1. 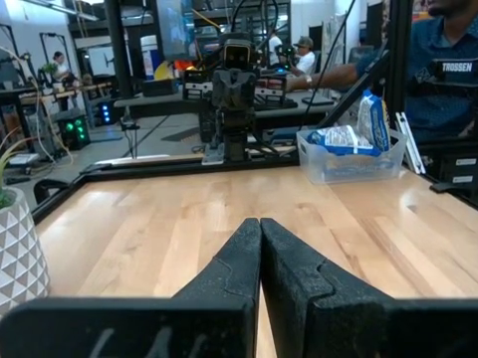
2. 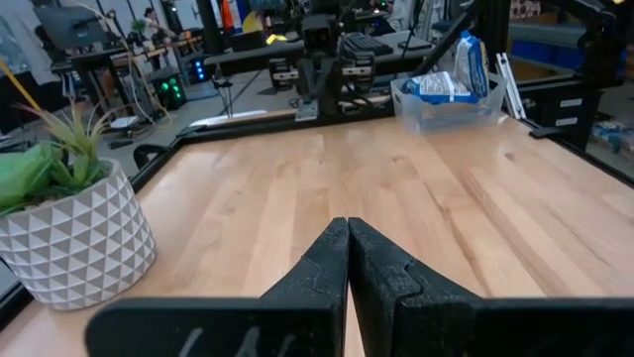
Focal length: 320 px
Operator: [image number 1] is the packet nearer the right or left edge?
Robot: right
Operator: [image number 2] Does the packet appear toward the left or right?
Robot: right
